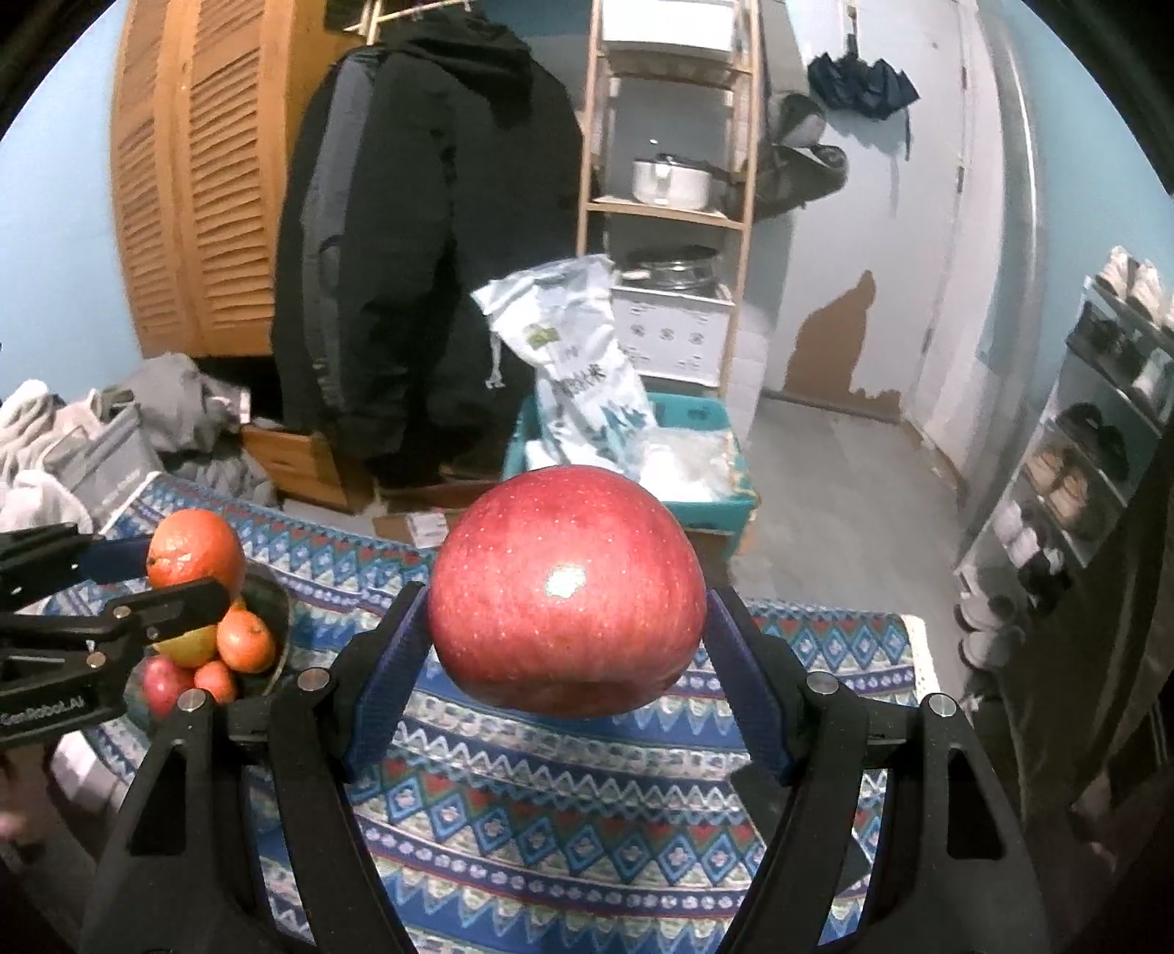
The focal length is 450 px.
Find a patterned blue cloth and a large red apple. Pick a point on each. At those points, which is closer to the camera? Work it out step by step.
Patterned blue cloth: pixel (511, 833), depth ≈ 26.5 cm
Large red apple: pixel (569, 588), depth ≈ 9.3 cm
Comparison: 9.3 < 26.5
Closer to the camera: large red apple
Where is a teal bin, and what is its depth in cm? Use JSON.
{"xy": [674, 409], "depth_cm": 78.9}
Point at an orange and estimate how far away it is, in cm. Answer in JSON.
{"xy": [193, 544], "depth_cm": 12.5}
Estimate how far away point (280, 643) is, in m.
0.360
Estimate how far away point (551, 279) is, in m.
0.599
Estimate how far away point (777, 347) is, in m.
1.514
